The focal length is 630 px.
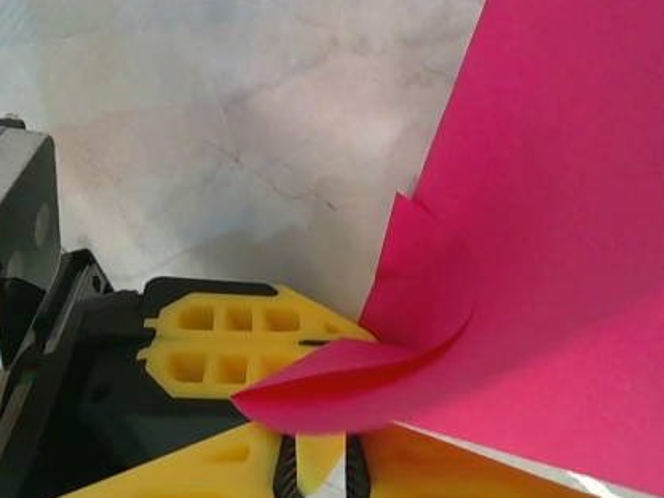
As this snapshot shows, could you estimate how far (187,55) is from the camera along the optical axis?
22.2cm

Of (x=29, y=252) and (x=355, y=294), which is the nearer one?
(x=29, y=252)

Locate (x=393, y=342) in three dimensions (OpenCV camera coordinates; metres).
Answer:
(0.017, 0.025, 0.173)

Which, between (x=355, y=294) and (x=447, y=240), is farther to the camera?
(x=355, y=294)

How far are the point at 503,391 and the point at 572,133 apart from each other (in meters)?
0.058

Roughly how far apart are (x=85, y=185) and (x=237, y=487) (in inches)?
12.82

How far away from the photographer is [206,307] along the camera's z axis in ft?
0.598

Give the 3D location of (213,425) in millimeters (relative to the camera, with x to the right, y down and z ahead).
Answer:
(-28, 42, 151)

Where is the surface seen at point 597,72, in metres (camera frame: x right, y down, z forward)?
(0.046, -0.030, 0.108)

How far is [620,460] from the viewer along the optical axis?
5.05 inches

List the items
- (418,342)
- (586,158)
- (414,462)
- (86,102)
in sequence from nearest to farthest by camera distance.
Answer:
(414,462)
(586,158)
(418,342)
(86,102)

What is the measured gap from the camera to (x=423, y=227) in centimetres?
15.3

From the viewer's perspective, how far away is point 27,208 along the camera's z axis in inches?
5.37

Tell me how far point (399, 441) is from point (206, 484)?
0.025 m

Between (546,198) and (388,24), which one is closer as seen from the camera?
(546,198)

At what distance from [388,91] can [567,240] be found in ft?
0.188

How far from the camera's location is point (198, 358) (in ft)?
0.552

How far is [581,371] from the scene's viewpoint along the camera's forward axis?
4.94 inches

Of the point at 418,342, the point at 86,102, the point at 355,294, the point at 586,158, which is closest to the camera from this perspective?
the point at 586,158

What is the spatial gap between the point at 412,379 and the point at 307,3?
100mm

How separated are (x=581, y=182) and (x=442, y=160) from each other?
0.117ft

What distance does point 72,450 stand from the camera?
0.156 meters

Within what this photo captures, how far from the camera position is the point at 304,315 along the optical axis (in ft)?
0.599
